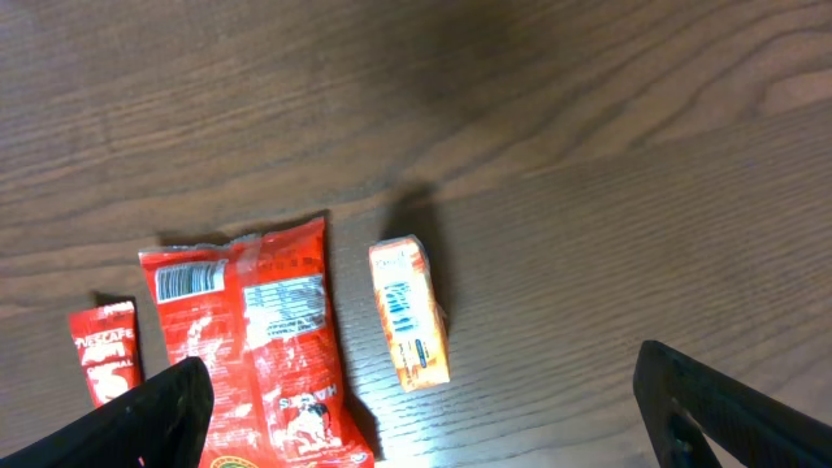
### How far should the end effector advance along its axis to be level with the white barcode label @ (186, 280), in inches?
5.1 inches

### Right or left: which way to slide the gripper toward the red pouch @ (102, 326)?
left

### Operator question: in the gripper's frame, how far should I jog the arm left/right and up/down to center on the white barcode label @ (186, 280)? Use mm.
127 millimetres left / 51 millimetres down

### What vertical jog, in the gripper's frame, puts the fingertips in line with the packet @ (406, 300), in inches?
1.8 inches down

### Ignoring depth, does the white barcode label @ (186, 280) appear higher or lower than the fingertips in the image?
higher

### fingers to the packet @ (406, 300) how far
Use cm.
11.3 centimetres

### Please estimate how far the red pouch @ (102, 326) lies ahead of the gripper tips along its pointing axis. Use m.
0.138 metres

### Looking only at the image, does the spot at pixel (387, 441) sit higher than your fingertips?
no

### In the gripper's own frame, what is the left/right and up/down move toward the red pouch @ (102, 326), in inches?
7.6 inches left / 3.5 inches down

